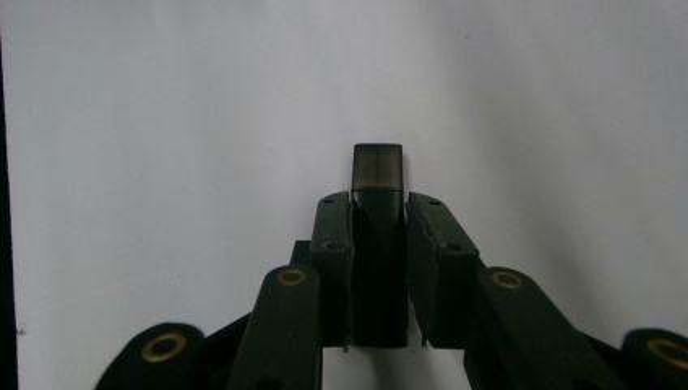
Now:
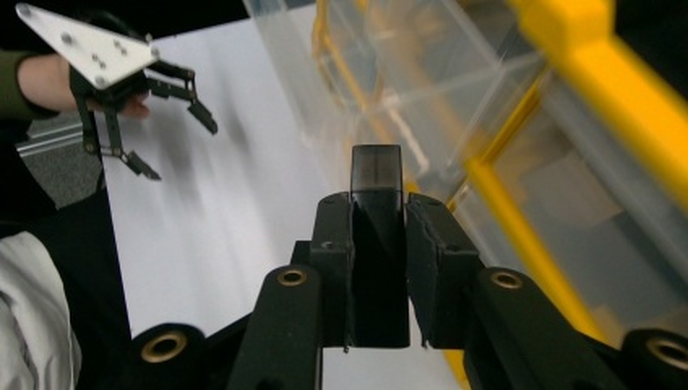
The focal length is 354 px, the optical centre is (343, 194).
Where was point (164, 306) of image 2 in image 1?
[129, 271]
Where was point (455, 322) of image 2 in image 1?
on the gripper
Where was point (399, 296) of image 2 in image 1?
on the gripper
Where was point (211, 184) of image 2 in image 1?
out of view
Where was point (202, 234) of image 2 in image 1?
[249, 65]
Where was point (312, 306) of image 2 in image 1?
on the gripper
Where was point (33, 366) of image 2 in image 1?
out of view
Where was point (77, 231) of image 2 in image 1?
out of view
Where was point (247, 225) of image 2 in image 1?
[385, 45]
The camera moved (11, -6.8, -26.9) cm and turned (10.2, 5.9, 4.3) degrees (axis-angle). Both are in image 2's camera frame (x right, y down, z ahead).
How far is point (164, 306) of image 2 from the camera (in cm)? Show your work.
Match in image 1: (129, 271)
Lens distortion: small
Without the rotation = (129, 271) rotated by (-10.2, -5.9, -4.3) degrees = (69, 369)
Shift in x = 69 - 164 = -95 px
Pixels from centre = 69 - 343 = -274 px
Depth = (focal length * move right - pixels from centre * move ahead) / shift = (354 * 11 - (-274) * (-26.9)) / (-95) = (3894 - 7370.6) / (-95) = -3476.6 / (-95) = 36.6 cm
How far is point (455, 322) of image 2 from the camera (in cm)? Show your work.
Match in image 1: it moves with the camera, so can't triangulate
Depth by eye ~ 7.1 cm
